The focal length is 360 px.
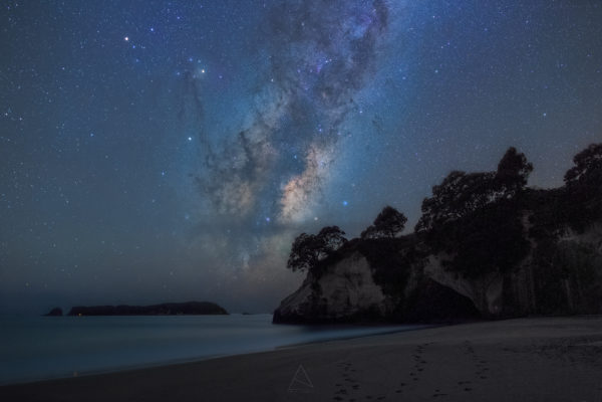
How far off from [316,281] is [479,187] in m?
26.0

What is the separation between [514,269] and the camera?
34.3 metres

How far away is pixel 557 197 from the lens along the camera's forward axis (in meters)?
31.5

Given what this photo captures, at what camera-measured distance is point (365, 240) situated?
50.5 m

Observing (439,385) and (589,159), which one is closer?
(439,385)

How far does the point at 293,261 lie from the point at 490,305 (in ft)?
92.5

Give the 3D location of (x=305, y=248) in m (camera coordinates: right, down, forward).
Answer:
(0.69, 7.25, 55.16)

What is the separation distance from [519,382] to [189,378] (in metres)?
8.82

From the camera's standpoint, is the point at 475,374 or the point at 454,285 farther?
the point at 454,285

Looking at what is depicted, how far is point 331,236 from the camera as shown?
182 feet

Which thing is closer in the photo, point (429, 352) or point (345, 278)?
point (429, 352)

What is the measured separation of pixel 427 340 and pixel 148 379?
459 inches

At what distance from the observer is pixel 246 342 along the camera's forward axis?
1243 inches

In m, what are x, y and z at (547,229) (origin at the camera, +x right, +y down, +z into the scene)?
(21.94, 2.55, 32.31)

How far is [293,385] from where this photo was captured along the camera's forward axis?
28.7 ft

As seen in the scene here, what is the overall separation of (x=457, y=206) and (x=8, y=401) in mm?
38881

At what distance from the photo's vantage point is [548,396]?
20.4 feet

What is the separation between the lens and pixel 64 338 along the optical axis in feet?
139

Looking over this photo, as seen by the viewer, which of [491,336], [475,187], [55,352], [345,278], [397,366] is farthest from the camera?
[345,278]

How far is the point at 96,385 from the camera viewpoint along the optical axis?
1076cm

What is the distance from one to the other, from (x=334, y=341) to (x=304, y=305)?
30414 millimetres

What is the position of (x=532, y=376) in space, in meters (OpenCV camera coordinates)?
(4.87, 3.69, 7.64)

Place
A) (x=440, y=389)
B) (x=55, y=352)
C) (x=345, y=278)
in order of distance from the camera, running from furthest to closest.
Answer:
1. (x=345, y=278)
2. (x=55, y=352)
3. (x=440, y=389)
